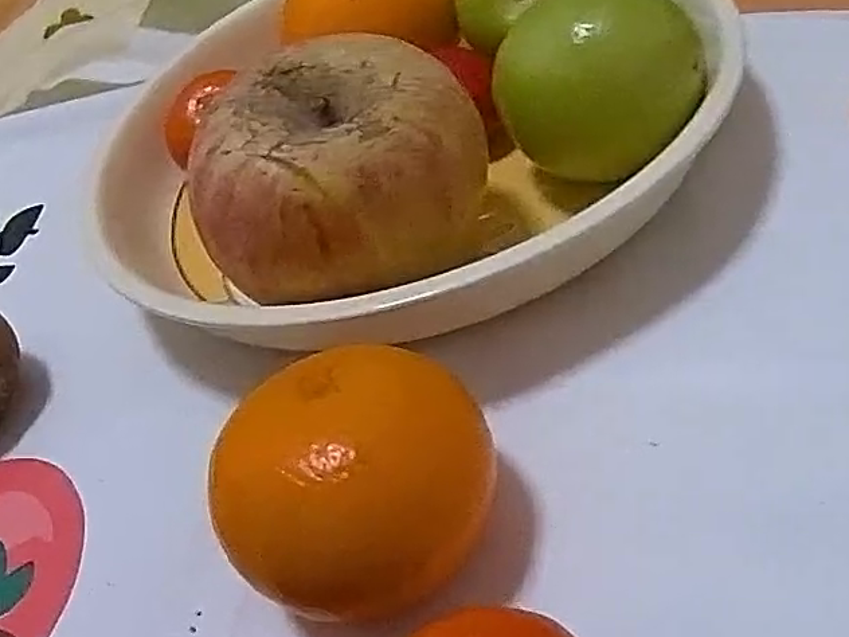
**Question:** In the real world, how wide is the orange seen at x=352, y=476 in cm? Format: JSON
**Answer:** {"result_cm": 5.9}

**Question:** The orange seen at x=352, y=476 from the bowl seen at x=129, y=227, distance in cm? Format: JSON
**Answer:** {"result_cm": 15.1}

**Question:** Depth to the bowl seen at x=129, y=227, please. Report lengths in cm. Format: JSON
**Answer:** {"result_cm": 27.6}

**Question:** How much distance separates the camera from the orange seen at x=352, y=476 in cm? Format: JSON
**Answer:** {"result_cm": 18.1}

